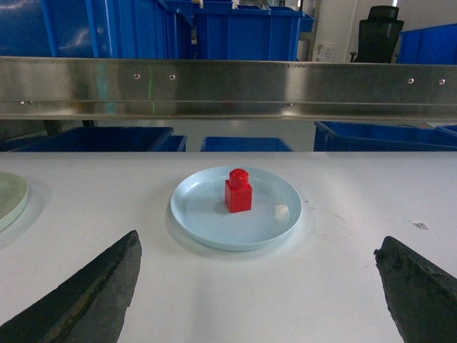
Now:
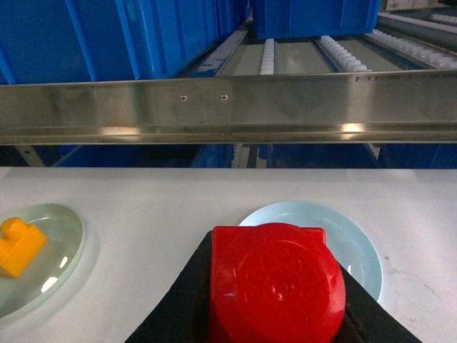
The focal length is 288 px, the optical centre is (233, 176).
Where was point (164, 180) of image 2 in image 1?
[114, 160]
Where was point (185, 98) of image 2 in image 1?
[138, 76]
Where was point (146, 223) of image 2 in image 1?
[96, 188]
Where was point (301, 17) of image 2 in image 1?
[237, 50]
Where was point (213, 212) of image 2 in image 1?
[160, 179]
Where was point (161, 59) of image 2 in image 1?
[119, 45]
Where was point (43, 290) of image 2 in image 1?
out of view
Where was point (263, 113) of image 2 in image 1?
[205, 92]
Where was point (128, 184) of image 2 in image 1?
[78, 162]
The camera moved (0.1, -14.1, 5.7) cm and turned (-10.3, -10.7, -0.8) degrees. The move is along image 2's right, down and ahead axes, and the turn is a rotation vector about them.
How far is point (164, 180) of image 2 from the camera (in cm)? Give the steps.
Same point in image 1: (114, 160)
Lens distortion: small
With the camera's turn undone = (114, 160) rotated by (10.3, 10.7, 0.8) degrees = (172, 108)
Shift in y = 108 - 180 = -72 px
Pixels from centre = 108 - 176 = -68 px
Depth = (focal length * move down - pixels from centre * move ahead) / shift = (288 * (-14.1) - (-68) * 5.7) / (-72) = (-4060.8 - (-387.6)) / (-72) = -3673.2 / (-72) = 51.0 cm
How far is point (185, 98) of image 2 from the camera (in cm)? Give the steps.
Same point in image 1: (138, 76)
Lens distortion: small
With the camera's turn undone = (138, 76) rotated by (10.3, 10.7, 0.8) degrees = (191, 18)
Shift in y = 18 - 98 = -80 px
Pixels from centre = 18 - 176 = -158 px
Depth = (focal length * move down - pixels from centre * move ahead) / shift = (288 * (-14.1) - (-158) * 5.7) / (-80) = (-4060.8 - (-900.6)) / (-80) = -3160.2 / (-80) = 39.5 cm
